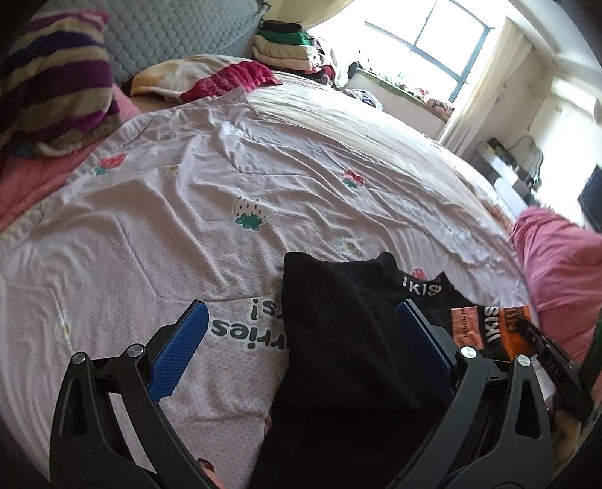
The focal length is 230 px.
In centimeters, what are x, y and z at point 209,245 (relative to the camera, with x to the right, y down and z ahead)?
(-11.0, 0.7, 26.3)

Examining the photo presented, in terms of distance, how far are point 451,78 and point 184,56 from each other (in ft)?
11.365

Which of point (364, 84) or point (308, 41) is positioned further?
point (364, 84)

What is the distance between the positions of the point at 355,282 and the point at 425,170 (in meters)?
0.712

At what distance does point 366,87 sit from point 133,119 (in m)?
2.623

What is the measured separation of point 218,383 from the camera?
16.0 centimetres

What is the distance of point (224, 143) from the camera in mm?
399

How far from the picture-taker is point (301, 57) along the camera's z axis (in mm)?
1322

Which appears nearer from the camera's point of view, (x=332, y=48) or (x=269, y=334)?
(x=269, y=334)

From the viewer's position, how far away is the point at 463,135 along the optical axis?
214.3cm

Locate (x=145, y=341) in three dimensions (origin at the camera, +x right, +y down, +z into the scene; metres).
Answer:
(-0.141, 0.092, 0.161)

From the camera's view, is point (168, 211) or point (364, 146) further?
point (364, 146)

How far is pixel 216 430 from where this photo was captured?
0.422 feet

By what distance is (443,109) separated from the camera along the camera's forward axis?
2114 mm

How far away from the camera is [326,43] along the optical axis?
1.546 metres

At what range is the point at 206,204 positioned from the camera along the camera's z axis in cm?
30.3

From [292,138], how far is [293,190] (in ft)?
0.727

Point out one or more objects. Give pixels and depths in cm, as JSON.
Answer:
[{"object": "strawberry-print sheet", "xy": [151, 226], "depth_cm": 24.1}]
